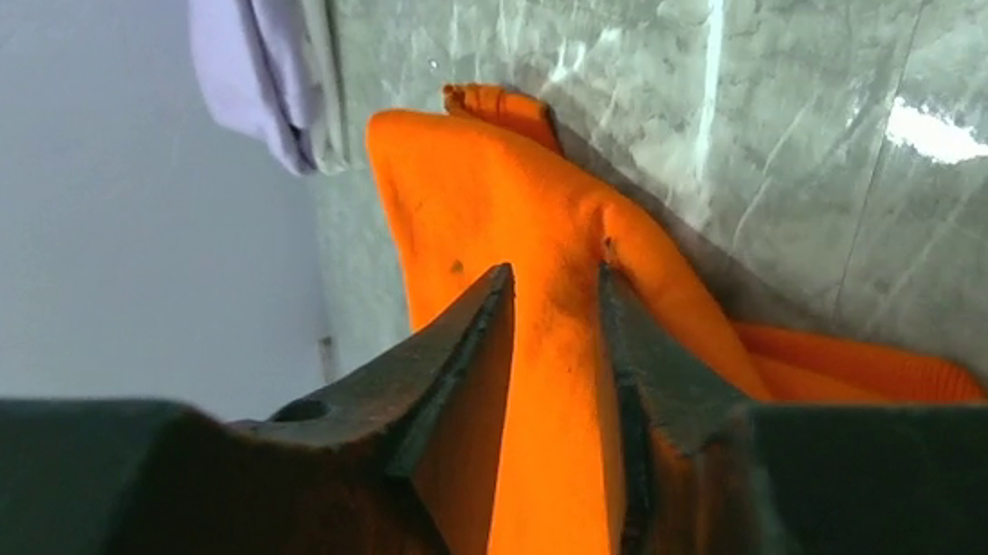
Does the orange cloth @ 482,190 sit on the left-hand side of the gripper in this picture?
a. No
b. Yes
b

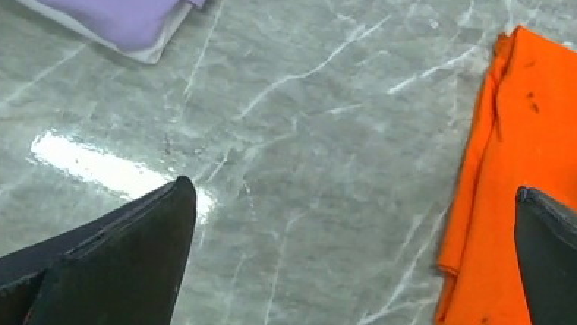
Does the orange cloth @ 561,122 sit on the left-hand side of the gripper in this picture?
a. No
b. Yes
a

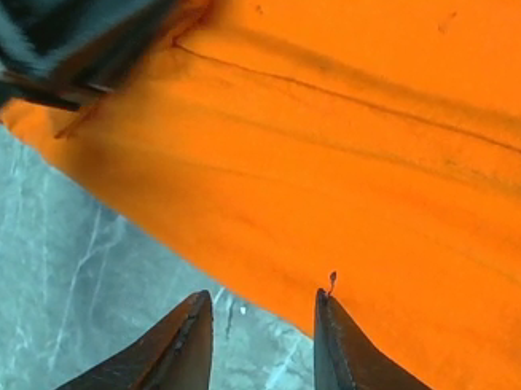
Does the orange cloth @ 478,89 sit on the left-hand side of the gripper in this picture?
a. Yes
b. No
b

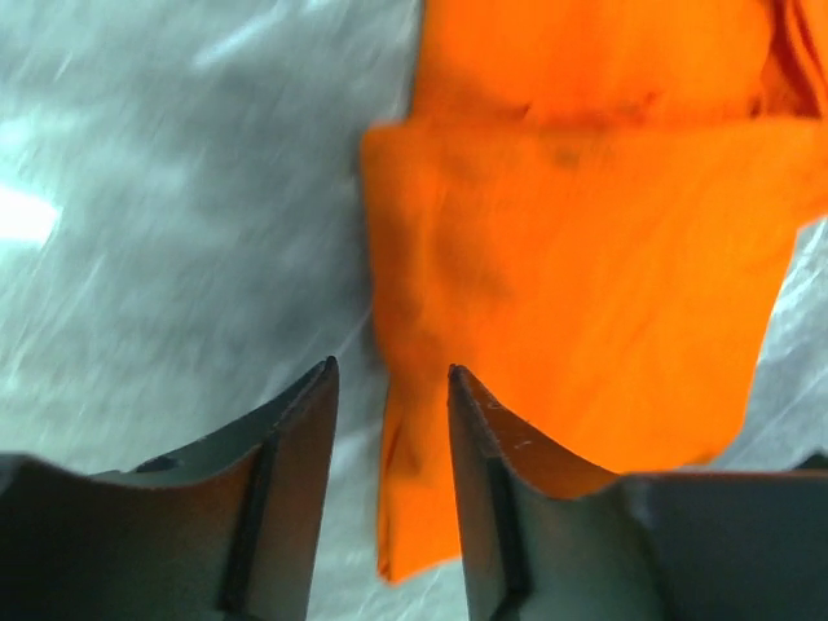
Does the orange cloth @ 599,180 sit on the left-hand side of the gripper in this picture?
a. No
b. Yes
a

